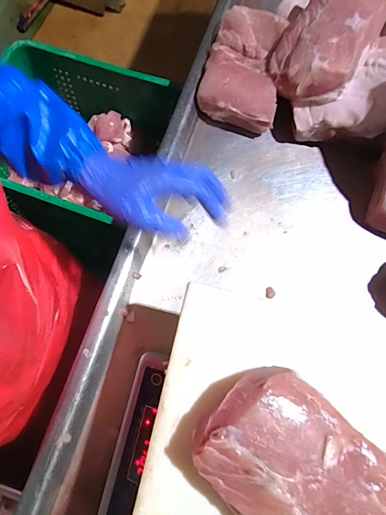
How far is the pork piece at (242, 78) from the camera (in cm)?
62.5
